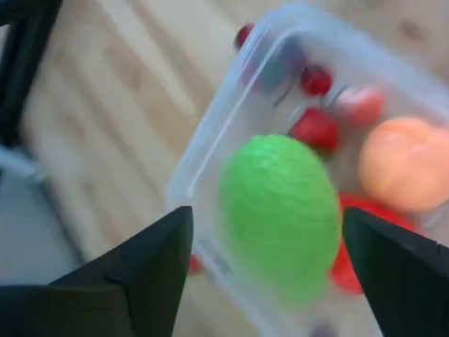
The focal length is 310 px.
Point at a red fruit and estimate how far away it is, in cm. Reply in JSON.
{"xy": [316, 79], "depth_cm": 22.5}
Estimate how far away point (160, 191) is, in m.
0.326
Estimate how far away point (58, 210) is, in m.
0.450
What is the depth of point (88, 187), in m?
0.400
